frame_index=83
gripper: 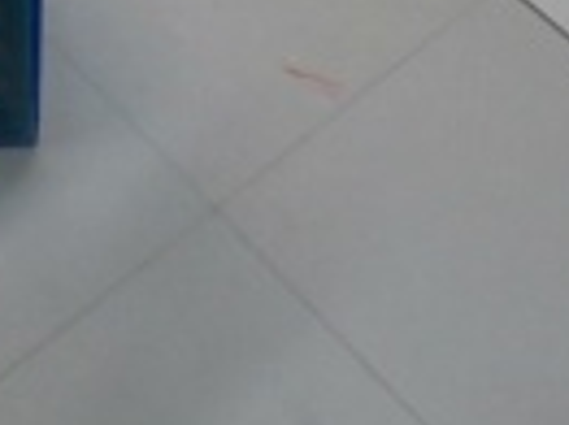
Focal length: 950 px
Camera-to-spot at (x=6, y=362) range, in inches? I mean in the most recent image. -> 6.7 inches
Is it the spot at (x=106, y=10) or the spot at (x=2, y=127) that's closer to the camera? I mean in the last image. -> the spot at (x=2, y=127)
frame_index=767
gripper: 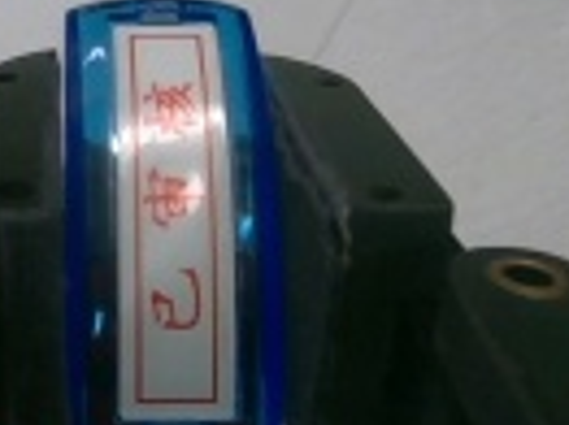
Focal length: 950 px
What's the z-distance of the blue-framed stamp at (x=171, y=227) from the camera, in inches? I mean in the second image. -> 3.1 inches
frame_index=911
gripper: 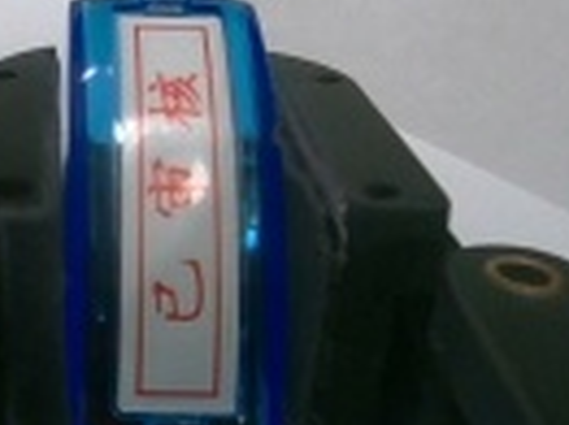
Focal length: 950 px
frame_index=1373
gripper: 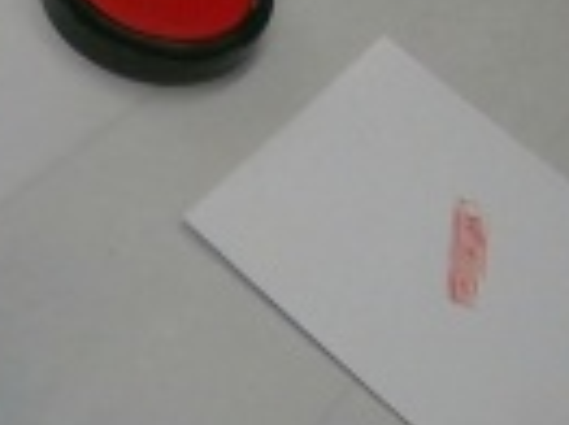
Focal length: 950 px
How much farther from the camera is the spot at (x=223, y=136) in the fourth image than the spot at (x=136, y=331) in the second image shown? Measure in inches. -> 7.3 inches
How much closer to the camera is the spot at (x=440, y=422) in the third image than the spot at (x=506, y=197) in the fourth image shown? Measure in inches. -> 8.2 inches
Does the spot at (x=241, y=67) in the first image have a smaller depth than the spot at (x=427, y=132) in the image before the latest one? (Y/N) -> N
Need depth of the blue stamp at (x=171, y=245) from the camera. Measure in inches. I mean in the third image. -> 3.2 inches
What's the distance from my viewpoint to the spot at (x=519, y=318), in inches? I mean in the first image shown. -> 8.0 inches
